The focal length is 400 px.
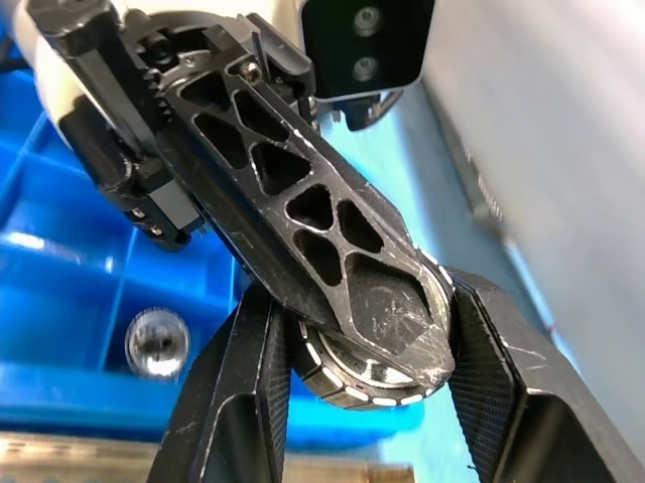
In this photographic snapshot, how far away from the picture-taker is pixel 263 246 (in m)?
0.072

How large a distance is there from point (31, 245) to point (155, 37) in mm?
157

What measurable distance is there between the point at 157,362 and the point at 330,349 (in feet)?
0.491

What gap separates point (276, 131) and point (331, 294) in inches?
1.33

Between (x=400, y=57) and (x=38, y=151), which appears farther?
(x=38, y=151)

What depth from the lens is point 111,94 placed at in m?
0.074

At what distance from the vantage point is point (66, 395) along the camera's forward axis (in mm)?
132

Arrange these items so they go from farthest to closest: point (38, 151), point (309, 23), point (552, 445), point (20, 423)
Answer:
point (38, 151)
point (20, 423)
point (309, 23)
point (552, 445)

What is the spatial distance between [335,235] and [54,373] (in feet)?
0.393

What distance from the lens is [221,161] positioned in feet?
0.243

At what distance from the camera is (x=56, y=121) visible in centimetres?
9.9

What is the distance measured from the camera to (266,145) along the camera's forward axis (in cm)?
7.6

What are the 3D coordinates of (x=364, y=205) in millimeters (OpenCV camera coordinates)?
(8, -7, 71)

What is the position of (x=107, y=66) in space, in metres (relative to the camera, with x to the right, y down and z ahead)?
(-0.038, -0.032, 0.071)

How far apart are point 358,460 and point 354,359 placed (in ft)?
0.684

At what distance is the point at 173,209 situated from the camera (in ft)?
0.338

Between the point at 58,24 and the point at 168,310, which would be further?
the point at 168,310

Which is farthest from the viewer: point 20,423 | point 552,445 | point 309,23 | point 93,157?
point 20,423

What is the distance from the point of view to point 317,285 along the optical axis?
0.226 ft

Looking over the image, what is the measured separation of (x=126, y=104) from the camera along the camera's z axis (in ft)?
0.252

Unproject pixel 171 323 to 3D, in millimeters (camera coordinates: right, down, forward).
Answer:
(-74, 40, 201)

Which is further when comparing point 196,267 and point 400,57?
point 196,267

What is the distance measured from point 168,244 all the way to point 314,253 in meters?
0.061
